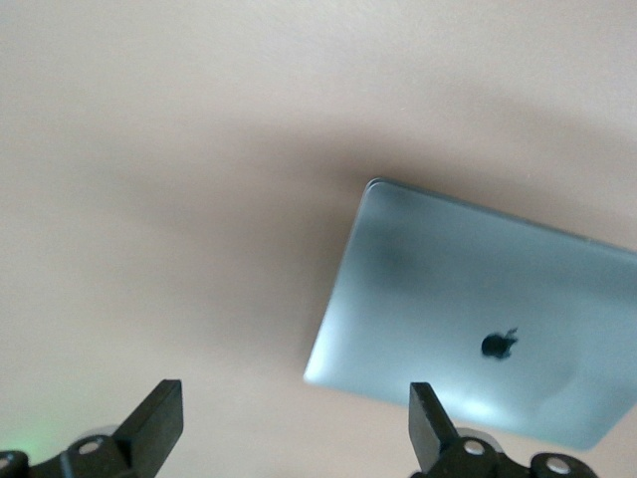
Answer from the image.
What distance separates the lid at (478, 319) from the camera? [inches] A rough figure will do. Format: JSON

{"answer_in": 13}

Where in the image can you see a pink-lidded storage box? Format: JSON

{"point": null}

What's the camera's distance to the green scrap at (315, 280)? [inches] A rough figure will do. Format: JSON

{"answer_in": null}

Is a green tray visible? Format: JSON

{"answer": false}

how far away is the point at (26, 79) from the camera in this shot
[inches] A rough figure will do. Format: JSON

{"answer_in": 11}

